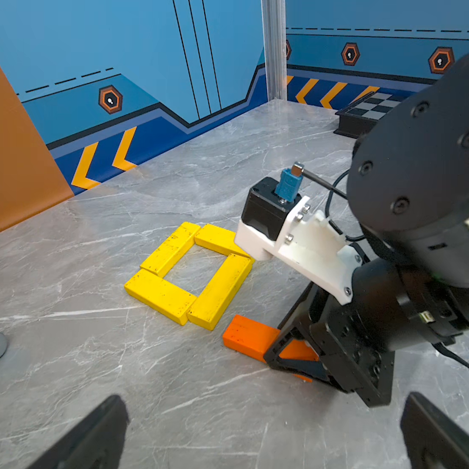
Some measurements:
To be level with the bright yellow rectangular block seen at (148, 288), the gripper must still advance 208 mm.
Laterally, the bright yellow rectangular block seen at (148, 288) lies away from the gripper tips by 133 mm left.
